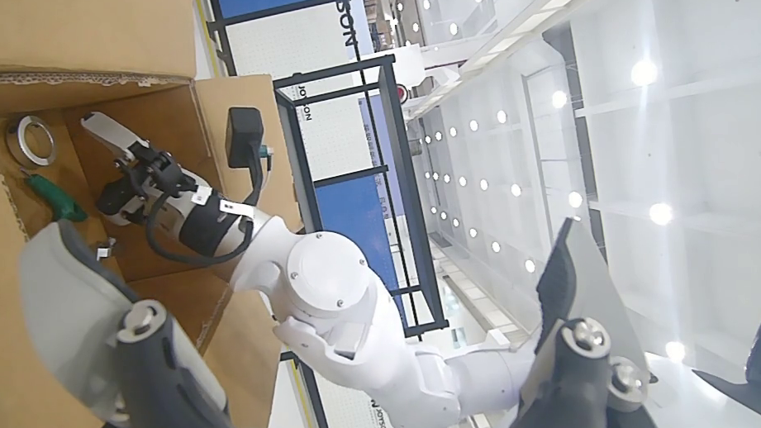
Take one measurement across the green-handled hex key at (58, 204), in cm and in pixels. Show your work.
True size ≈ 6.2 cm
Opposite edges: (31, 174), (75, 222)
Apparent size = √((75 - 31)² + (222 - 174)²) = 65 px
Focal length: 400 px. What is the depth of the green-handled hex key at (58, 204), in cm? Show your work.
Distance from the camera = focal length · true size / apparent size = 400 · 6.2 / 65 = 38.2 cm
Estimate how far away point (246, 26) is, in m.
3.05
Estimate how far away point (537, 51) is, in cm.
520.0
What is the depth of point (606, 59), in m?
4.39
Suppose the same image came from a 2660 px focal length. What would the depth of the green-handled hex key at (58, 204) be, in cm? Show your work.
Distance from the camera = focal length · true size / apparent size = 2660 · 6.2 / 65 = 253.7 cm
